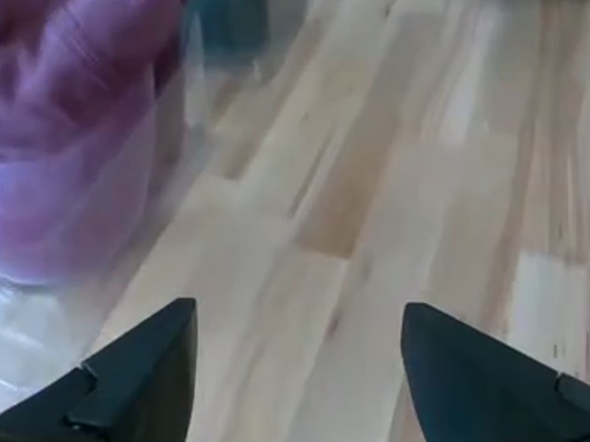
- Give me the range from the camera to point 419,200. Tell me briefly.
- Roughly 365 millimeters from the viewpoint.
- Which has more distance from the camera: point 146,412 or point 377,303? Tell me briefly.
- Point 377,303, I'd say.
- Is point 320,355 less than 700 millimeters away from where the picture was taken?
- yes
